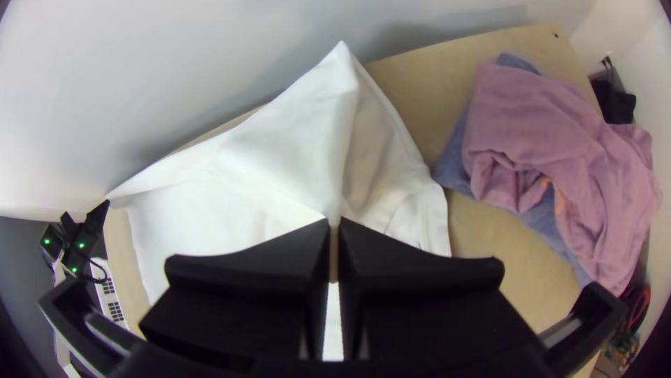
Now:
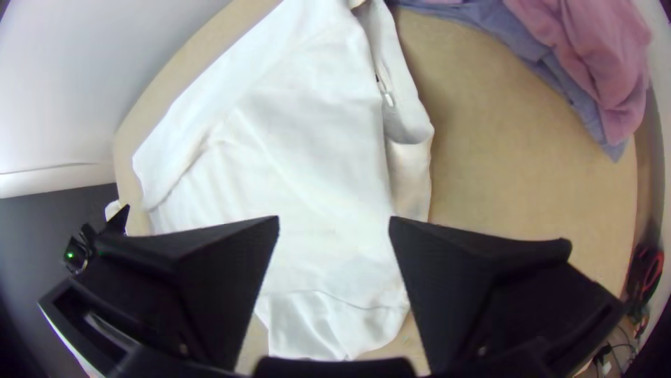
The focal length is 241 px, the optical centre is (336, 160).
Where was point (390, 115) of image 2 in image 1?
hidden
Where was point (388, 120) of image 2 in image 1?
hidden
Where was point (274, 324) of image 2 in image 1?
out of view
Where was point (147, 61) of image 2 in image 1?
[142, 146]
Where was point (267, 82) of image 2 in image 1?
hidden
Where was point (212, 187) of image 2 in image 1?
hidden
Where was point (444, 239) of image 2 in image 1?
on the gripper
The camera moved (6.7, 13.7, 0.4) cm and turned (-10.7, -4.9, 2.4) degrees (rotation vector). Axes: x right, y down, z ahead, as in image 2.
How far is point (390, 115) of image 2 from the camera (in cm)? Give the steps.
Same point in image 1: hidden, so can't triangulate
Estimated depth ~ 21.7 cm
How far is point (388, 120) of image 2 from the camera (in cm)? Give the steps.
Same point in image 1: hidden, so can't triangulate
Estimated depth ~ 21.7 cm
